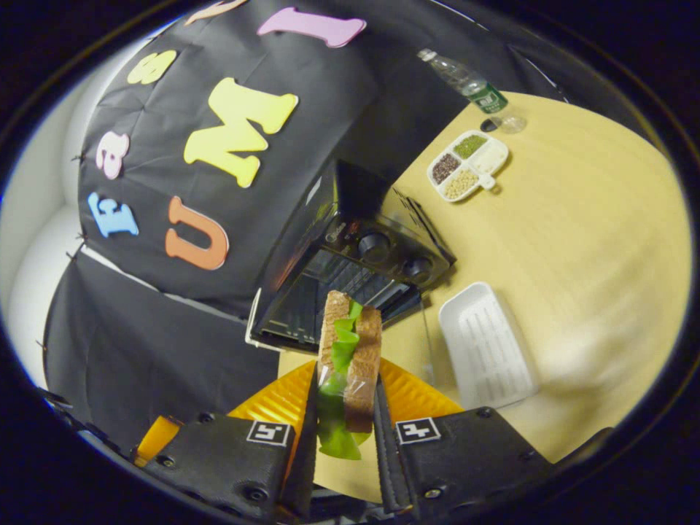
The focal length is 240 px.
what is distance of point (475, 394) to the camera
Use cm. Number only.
19
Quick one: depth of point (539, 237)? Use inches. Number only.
8
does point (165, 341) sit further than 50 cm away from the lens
Yes
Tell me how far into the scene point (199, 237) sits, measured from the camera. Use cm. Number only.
76
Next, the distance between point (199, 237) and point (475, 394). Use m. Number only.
0.95
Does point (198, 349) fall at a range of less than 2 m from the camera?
Yes
